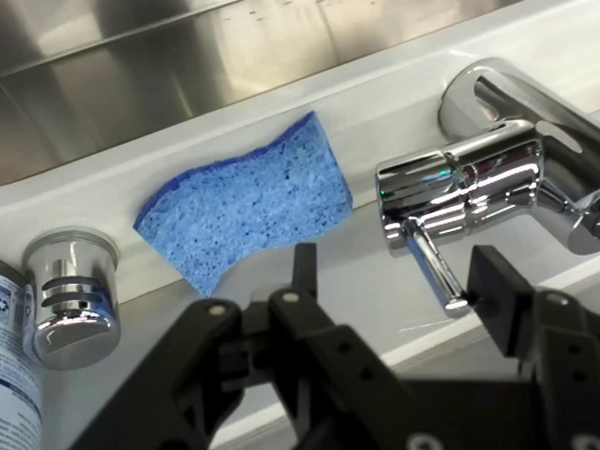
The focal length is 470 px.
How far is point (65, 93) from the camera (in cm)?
33.9
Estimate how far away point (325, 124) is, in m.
0.251
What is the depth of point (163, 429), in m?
0.081
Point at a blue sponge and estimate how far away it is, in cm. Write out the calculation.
Position in the image: (261, 200)
Opposite edges: (160, 253), (334, 158)
Span in the image = √((334 − 160)² + (253 − 158)²) = 198 px
Physical span ≈ 10.4 cm
Distance from the camera = focal length × physical span ÷ span in the image = 470 × 10.4 ÷ 198 = 24.7 cm
